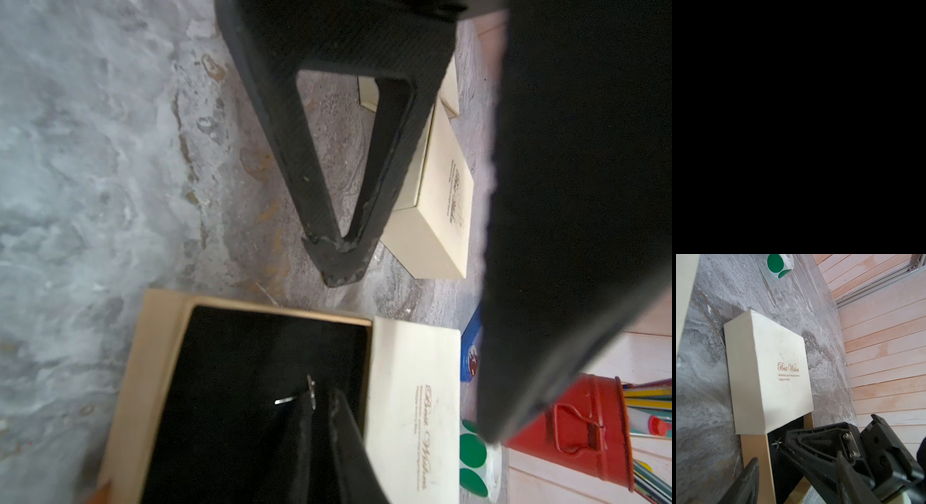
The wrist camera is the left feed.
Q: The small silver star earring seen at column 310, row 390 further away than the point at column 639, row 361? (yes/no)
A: no
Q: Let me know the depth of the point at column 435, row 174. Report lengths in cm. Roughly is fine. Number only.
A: 16
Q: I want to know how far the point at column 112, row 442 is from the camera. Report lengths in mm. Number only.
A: 68
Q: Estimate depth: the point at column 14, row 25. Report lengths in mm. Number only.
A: 61
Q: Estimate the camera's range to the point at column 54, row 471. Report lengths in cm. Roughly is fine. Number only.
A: 6
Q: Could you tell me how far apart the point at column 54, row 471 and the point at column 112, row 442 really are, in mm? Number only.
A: 11
